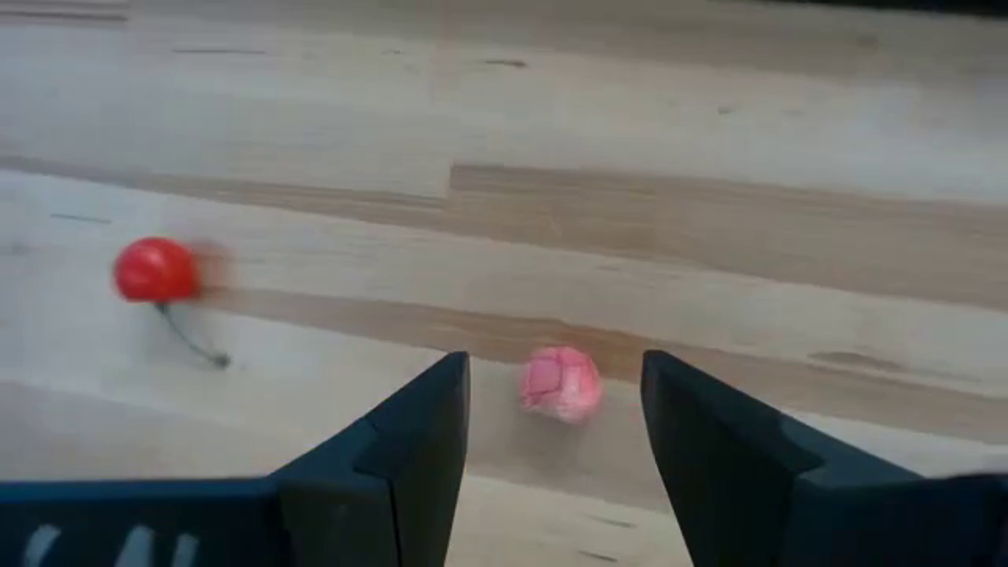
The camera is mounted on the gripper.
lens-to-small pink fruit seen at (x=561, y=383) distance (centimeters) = 16.8
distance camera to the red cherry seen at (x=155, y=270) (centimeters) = 19.4
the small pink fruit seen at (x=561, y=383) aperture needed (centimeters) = 2.8
